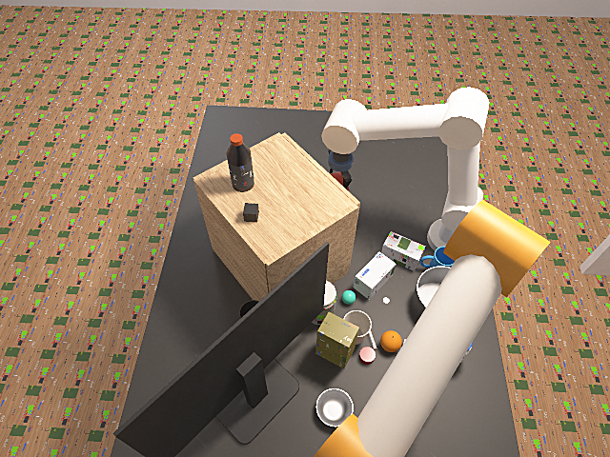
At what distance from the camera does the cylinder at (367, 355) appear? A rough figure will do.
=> I'd estimate 1.3 meters.
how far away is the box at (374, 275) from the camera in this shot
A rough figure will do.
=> The depth is 1.4 meters.
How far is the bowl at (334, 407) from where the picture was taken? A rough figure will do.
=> Depth: 1.3 meters.
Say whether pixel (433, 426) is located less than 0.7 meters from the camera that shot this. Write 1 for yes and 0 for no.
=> 0
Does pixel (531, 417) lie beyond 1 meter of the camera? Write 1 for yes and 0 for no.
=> 1
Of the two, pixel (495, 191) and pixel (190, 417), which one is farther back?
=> Farther: pixel (495, 191)
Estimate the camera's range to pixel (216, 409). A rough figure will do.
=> Maybe 1.1 meters.
